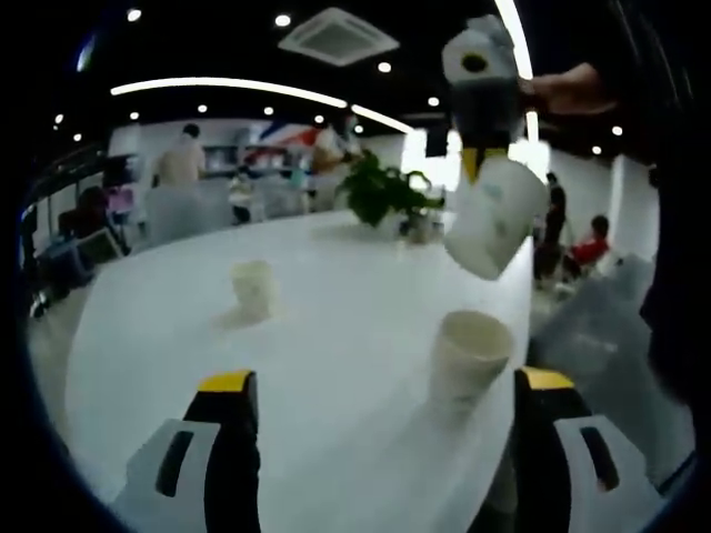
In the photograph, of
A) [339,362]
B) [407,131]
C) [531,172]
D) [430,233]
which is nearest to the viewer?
[531,172]

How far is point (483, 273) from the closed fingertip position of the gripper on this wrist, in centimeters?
10.2

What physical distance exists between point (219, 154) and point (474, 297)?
17.213 ft

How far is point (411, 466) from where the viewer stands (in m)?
0.159

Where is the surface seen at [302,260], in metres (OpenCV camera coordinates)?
(-0.208, -0.033, 0.619)

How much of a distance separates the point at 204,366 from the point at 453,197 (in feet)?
17.376

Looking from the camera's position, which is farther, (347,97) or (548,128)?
(347,97)

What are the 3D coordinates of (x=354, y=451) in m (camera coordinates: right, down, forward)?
(-0.023, 0.166, 0.173)

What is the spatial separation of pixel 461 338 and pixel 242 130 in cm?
561.4

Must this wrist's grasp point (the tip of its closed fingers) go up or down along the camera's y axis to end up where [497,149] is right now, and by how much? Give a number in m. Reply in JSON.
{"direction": "up", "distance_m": 0.168}

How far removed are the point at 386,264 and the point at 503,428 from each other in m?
0.497

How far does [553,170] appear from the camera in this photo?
11.792 feet

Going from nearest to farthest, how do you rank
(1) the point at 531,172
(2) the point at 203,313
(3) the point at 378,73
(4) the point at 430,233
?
(1) the point at 531,172 < (2) the point at 203,313 < (4) the point at 430,233 < (3) the point at 378,73

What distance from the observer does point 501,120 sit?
177mm

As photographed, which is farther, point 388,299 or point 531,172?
point 388,299

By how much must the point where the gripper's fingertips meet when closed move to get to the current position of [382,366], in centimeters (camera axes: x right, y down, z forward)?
(0.7, 7.0, 16.2)

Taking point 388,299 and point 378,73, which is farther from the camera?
point 378,73

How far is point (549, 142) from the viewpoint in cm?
346.3

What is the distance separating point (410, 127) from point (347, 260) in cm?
577.8

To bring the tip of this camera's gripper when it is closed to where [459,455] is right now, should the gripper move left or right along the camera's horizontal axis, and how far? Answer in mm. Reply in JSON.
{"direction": "right", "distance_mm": 80}

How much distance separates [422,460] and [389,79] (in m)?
4.536

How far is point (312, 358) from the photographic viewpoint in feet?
0.950

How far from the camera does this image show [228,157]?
3717mm

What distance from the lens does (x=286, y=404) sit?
0.701 feet

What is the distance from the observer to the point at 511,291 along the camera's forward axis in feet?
1.733

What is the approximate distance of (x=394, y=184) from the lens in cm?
79.1

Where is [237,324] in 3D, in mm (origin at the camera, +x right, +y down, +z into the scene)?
(-232, 85, 329)
